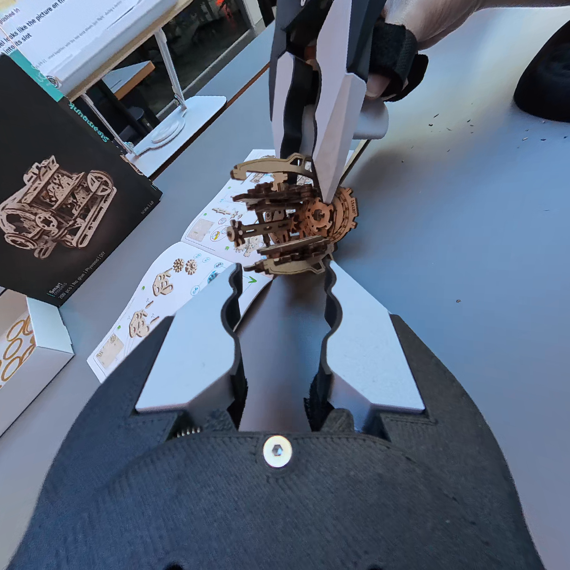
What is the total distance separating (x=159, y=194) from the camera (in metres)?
0.339

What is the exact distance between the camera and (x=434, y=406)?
0.062 meters

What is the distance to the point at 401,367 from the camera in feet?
0.237

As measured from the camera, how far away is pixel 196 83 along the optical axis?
3.279 m

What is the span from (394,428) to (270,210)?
13.1cm

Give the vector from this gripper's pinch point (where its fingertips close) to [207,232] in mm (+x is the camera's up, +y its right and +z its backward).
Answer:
(43, -84, -108)

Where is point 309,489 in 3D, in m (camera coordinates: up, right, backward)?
(-0.038, 0.005, -0.045)

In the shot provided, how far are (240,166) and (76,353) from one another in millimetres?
262

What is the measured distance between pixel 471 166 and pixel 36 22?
47.3 centimetres

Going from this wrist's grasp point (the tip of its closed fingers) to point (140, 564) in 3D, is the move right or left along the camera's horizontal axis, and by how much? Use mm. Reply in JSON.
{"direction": "left", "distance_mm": 22}

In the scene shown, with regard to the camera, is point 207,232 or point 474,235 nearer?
point 474,235

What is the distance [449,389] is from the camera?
0.066 m

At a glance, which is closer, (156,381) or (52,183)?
(156,381)

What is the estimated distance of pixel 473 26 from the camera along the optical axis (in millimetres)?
257

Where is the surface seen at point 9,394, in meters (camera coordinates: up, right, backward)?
(-0.101, -0.254, -0.221)

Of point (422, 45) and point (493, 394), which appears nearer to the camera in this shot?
point (493, 394)

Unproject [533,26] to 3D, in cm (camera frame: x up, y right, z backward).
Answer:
(24.0, 23.1, -22.2)

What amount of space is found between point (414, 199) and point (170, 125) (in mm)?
471

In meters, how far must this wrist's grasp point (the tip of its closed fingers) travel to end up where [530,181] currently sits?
0.169

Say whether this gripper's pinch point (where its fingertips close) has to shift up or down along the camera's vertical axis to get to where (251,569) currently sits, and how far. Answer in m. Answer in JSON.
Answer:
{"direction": "down", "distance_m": 0.058}

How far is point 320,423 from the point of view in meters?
0.136

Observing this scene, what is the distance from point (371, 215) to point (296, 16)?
0.440ft

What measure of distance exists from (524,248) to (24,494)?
1.303 ft

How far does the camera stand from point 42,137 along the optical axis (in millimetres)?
237

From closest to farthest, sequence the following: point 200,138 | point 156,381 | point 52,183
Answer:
point 156,381 < point 52,183 < point 200,138

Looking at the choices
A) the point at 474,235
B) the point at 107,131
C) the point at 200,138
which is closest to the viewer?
the point at 474,235

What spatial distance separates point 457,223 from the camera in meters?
0.161
